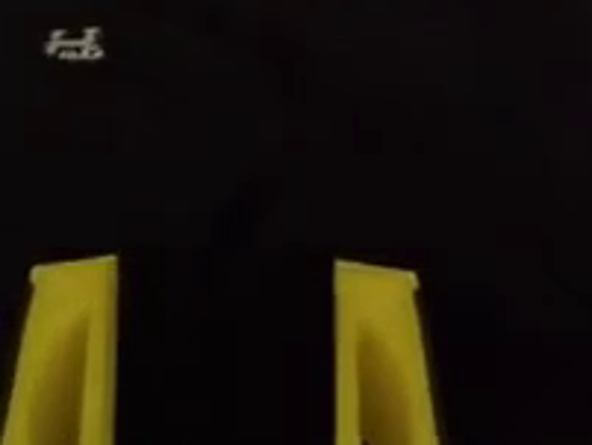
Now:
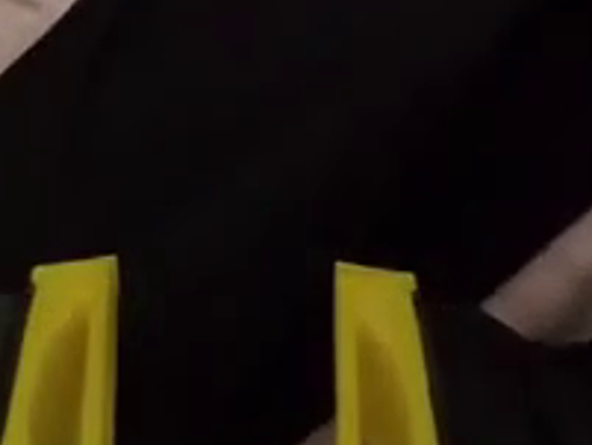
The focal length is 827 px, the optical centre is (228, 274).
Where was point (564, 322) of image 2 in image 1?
out of view
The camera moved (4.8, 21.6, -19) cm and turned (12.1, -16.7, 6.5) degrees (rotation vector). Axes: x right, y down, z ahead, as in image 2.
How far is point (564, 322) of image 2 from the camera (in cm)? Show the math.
Match in image 1: out of view, so can't triangulate
Depth by eye ~ 31.5 cm
